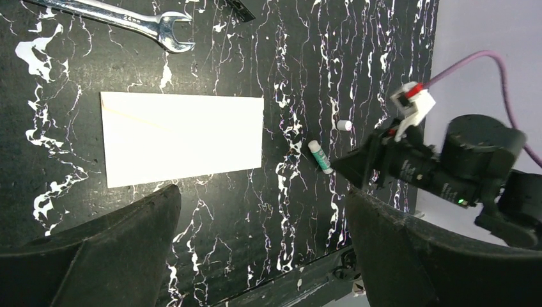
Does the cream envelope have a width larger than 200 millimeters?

No

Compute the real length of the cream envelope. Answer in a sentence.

The longest measurement of the cream envelope is around 217 millimeters.

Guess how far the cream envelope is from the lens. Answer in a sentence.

The picture puts the cream envelope at a depth of 358 millimeters.

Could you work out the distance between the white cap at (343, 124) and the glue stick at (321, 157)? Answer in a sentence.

The direct distance between the white cap at (343, 124) and the glue stick at (321, 157) works out to 83 millimeters.

